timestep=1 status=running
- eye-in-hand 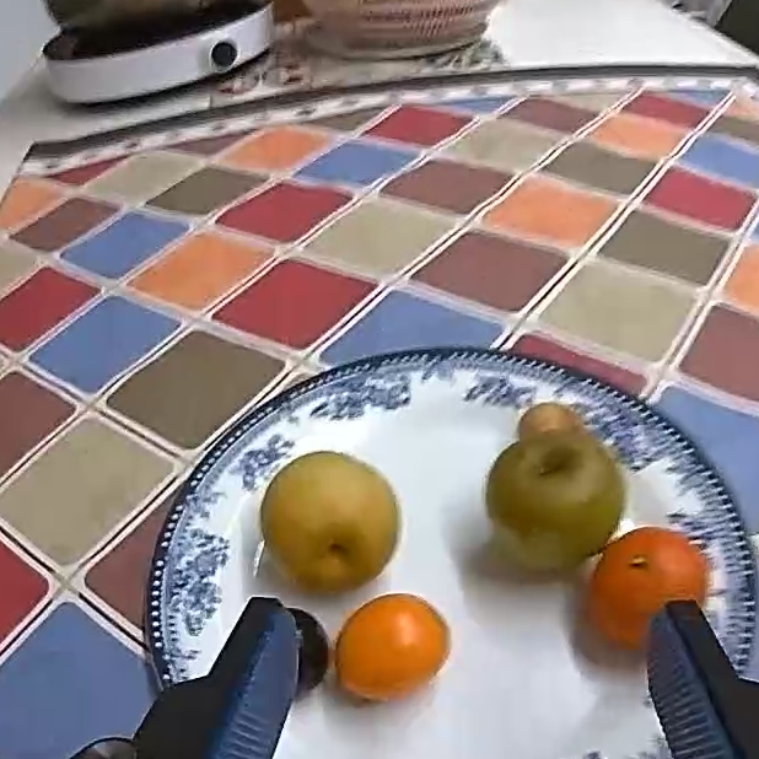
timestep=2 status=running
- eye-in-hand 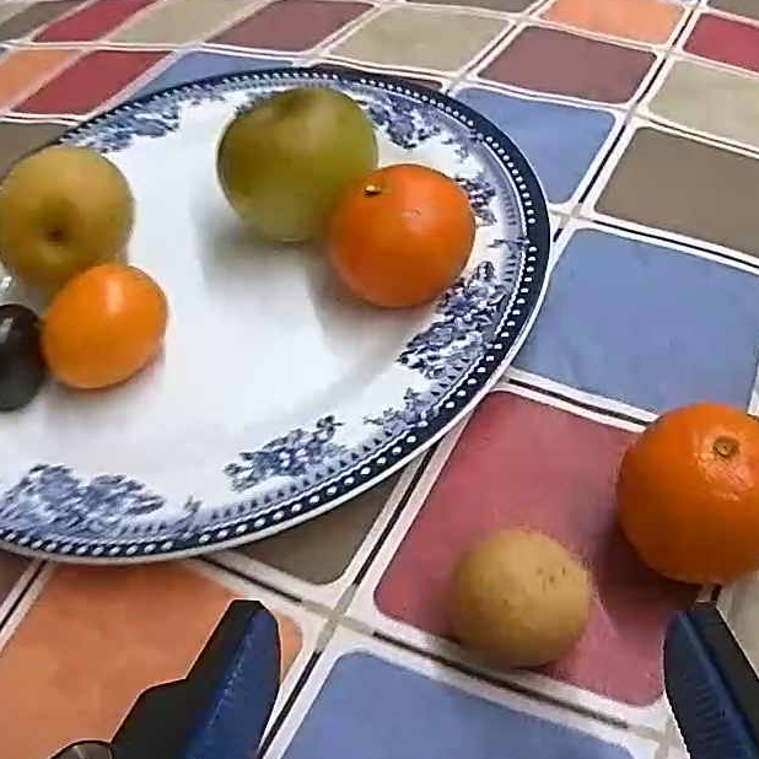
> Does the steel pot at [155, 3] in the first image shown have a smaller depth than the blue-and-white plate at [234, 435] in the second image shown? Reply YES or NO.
NO
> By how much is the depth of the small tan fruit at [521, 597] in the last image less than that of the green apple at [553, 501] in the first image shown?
10.2 cm
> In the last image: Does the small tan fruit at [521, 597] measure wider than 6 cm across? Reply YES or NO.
NO
